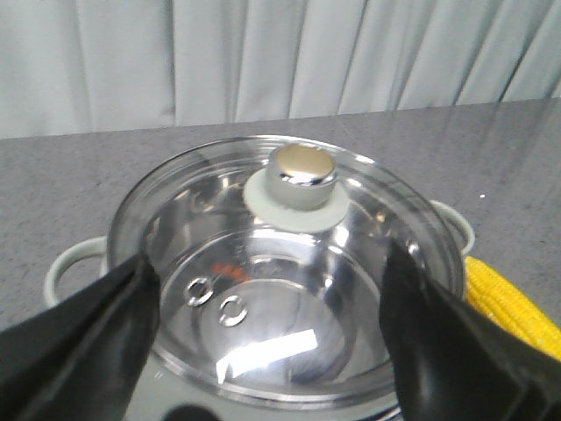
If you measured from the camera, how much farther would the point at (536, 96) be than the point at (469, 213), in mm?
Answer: 354
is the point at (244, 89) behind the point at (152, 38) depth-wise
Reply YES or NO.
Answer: YES.
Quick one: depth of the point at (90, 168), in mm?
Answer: 559
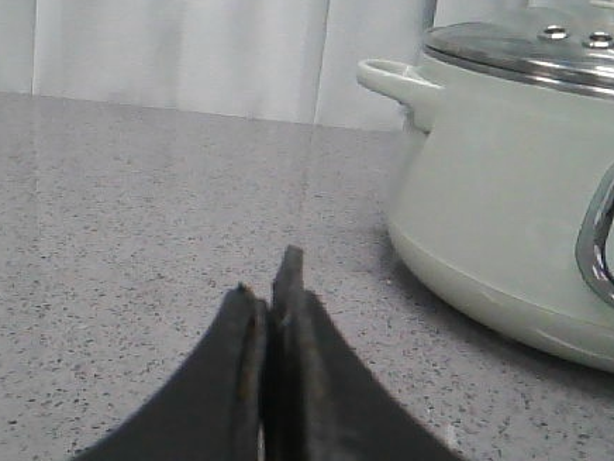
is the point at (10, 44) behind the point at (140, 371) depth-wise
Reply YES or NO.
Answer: YES.
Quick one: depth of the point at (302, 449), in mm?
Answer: 80
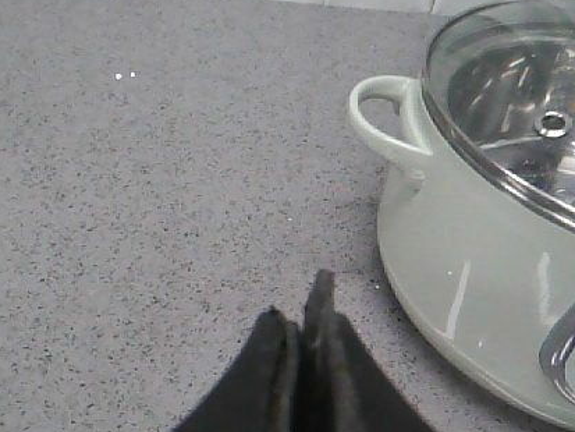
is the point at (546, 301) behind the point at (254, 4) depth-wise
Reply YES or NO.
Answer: NO.
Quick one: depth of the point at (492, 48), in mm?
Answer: 411
